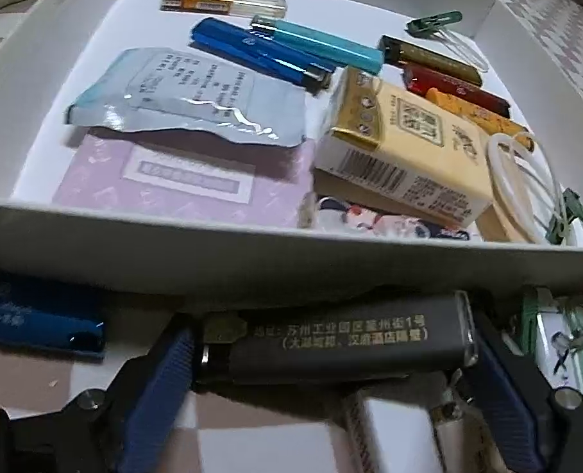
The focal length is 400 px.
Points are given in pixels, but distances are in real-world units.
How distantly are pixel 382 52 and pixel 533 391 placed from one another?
20.7 cm

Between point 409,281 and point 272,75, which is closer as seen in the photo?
point 409,281

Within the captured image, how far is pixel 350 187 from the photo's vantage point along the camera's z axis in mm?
154

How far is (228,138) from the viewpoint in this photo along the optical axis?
0.453 feet

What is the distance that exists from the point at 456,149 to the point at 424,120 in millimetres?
19

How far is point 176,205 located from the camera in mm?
134

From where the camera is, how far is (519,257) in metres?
0.11

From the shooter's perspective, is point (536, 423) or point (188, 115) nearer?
point (536, 423)

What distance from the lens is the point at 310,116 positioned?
0.590 feet

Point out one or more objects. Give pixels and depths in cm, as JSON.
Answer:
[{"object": "dark lighter", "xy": [342, 343], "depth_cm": 10.0}, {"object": "white box", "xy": [265, 254], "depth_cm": 9.5}]

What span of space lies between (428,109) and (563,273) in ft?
0.31

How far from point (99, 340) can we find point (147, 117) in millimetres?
83

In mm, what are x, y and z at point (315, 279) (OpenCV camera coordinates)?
(7, 12, 109)

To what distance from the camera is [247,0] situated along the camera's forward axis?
0.720 feet

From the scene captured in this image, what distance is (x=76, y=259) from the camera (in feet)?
0.31

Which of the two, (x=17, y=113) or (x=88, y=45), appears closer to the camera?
(x=17, y=113)

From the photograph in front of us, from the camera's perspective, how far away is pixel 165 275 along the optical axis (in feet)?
0.34

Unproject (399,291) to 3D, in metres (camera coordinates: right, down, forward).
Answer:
(0.030, 0.016, 0.108)
